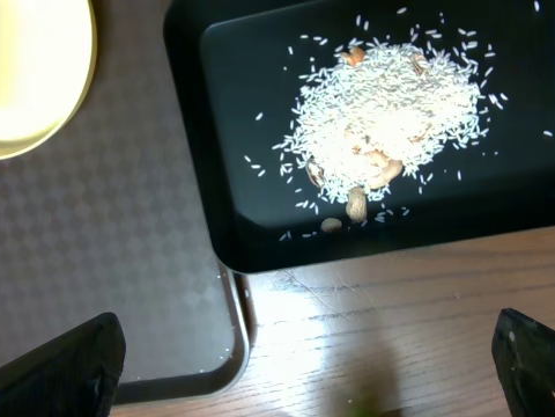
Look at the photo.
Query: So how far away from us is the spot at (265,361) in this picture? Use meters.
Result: 0.317 m
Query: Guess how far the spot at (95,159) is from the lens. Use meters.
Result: 0.302 m
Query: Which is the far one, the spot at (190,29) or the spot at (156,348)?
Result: the spot at (156,348)
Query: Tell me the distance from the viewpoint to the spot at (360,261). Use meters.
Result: 0.290 m
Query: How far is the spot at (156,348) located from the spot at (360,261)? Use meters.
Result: 0.188 m
